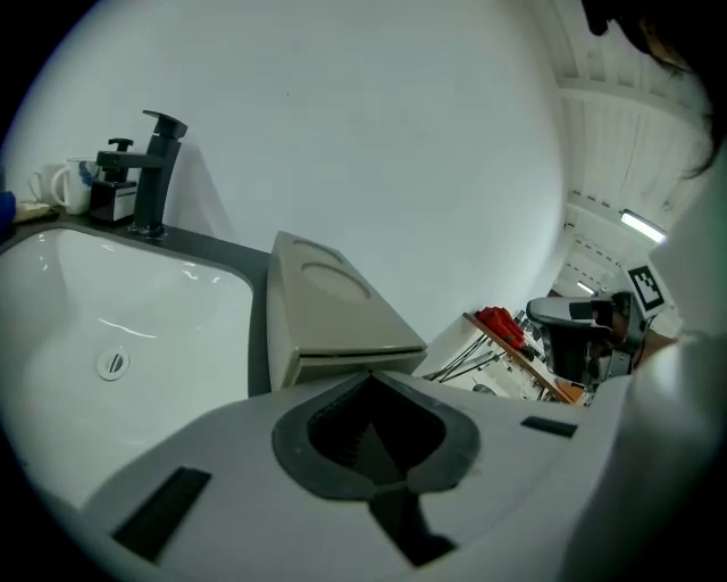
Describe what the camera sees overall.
A wide, round fisheye view shows a white sink with a black faucet on the left, with a soap dispenser and a white mug behind it. A beige plastic case stands beside the sink against a plain white wall, and a pale gripper part with a dark opening fills the bottom. On the right, the tilted view shows a cluttered work area with a red item and a white ceiling with lights.
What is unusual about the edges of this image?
They are black and curved, as with a fisheye lens
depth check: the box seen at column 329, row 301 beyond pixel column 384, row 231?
nope
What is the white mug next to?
The dark soap dispenser
